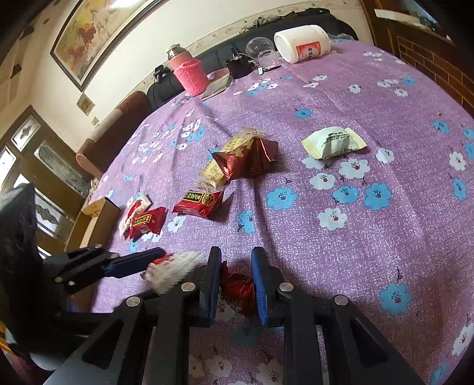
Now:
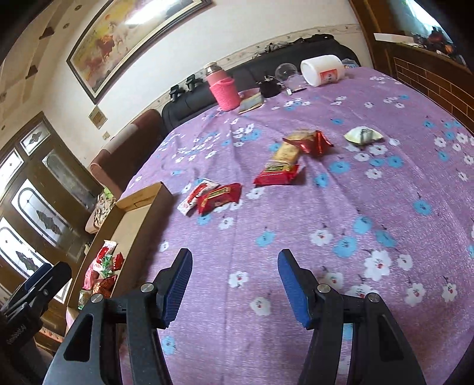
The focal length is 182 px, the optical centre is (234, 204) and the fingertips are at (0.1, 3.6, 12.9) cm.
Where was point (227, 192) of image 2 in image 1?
[146, 222]
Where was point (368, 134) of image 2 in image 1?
[339, 142]
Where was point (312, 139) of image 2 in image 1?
[242, 153]
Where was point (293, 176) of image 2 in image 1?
[210, 209]
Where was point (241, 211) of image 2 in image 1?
[159, 246]
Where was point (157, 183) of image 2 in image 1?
[103, 197]
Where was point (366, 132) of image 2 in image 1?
[337, 138]
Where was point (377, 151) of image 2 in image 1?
[352, 171]
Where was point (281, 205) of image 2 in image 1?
[193, 249]
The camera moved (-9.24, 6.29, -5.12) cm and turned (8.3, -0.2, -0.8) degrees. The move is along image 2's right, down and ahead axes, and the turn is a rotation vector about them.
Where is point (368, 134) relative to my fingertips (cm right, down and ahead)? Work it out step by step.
In image 1: (339, 142)
Lens distortion: too large to triangulate
Depth by eye ≈ 18.5 cm
Right of the camera ≈ 18.2 cm
Down from the camera ≈ -9.5 cm
Offset = (right, down, depth) - fingertips = (18.2, -9.5, 18.5) - (0.1, 3.6, 12.9) = (18.1, -13.1, 5.6) cm
Between the fingers? no
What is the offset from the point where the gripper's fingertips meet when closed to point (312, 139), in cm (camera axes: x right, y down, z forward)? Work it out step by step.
In image 1: (242, 153)
Lens distortion: too large to triangulate
Depth by eye ≈ 20.9 cm
Right of the camera ≈ 10.1 cm
Down from the camera ≈ -8.4 cm
Offset = (right, down, depth) - fingertips = (10.1, -8.4, 20.9) - (0.1, 3.6, 12.9) = (10.0, -12.0, 8.0) cm
Between the fingers? no
